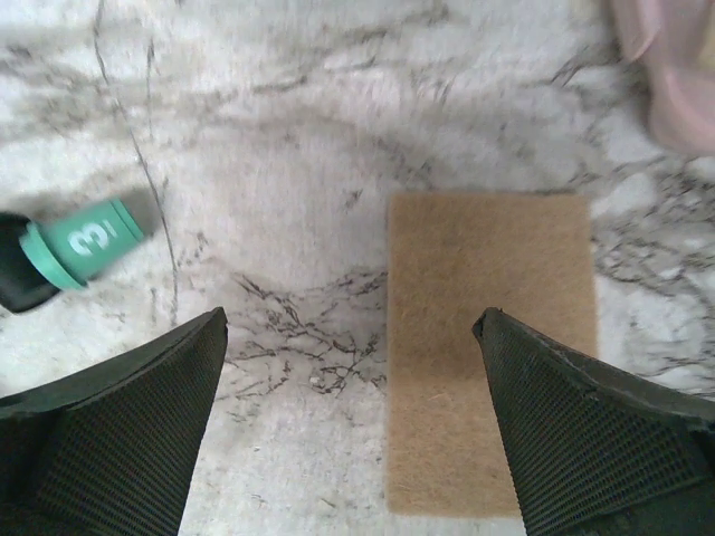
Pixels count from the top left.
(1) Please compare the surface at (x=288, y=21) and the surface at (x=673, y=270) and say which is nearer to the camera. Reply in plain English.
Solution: The surface at (x=673, y=270).
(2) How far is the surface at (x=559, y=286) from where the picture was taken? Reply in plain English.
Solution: Estimated at 211 millimeters.
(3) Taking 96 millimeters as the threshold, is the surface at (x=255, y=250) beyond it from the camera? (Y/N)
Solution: Y
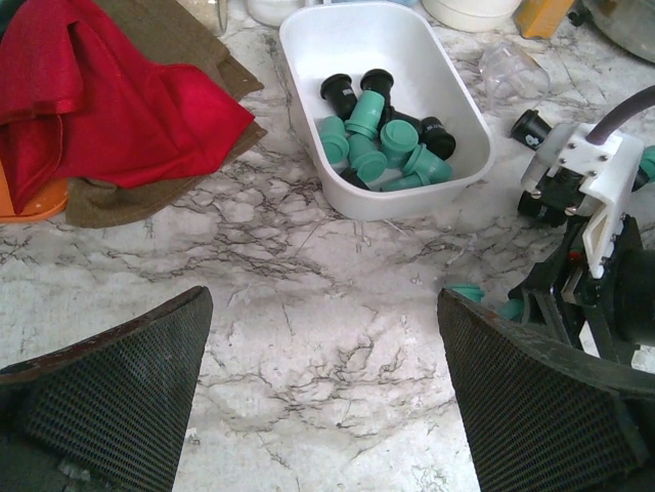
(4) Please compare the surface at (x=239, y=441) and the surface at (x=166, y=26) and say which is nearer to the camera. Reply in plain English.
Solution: The surface at (x=239, y=441).
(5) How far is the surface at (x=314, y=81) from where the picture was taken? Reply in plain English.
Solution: Estimated at 453 millimeters.
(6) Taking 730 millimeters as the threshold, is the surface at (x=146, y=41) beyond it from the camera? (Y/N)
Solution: N
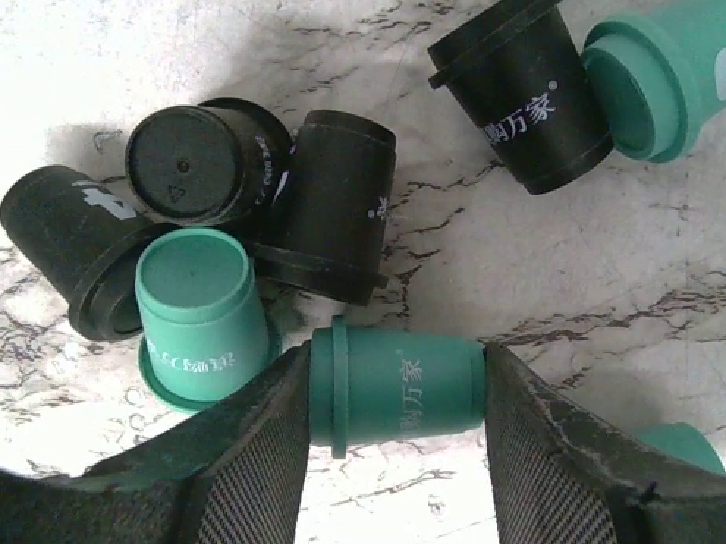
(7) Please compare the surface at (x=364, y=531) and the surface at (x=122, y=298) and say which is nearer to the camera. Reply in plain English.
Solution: The surface at (x=122, y=298).
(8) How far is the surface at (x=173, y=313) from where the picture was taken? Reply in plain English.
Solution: Estimated at 126 millimeters.
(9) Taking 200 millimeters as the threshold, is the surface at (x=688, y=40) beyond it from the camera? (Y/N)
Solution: N
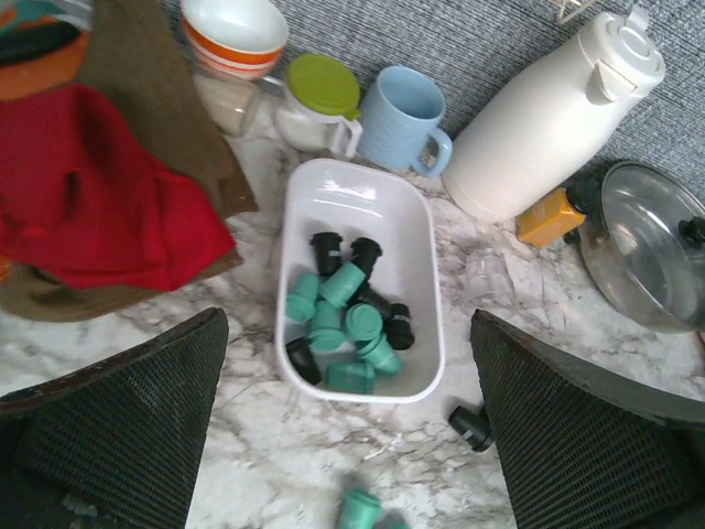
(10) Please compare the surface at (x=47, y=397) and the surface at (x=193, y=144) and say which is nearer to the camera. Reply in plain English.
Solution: The surface at (x=47, y=397).
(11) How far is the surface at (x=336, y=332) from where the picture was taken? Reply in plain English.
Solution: Estimated at 408 millimeters.
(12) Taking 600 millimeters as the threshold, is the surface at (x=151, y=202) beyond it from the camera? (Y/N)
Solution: N
